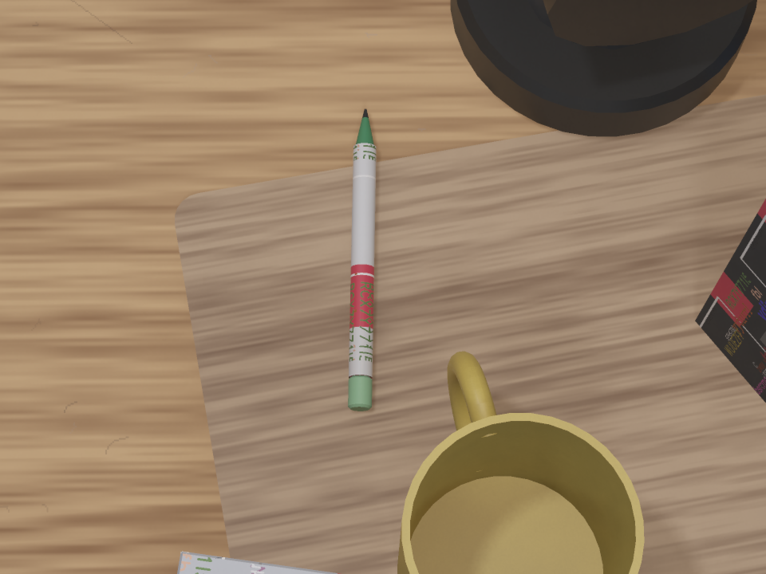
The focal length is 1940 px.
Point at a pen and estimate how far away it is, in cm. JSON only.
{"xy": [362, 269], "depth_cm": 81.6}
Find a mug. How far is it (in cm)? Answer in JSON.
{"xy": [517, 495], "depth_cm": 79.4}
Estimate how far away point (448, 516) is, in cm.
79.1
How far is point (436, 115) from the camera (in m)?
0.850
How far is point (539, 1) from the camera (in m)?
0.810
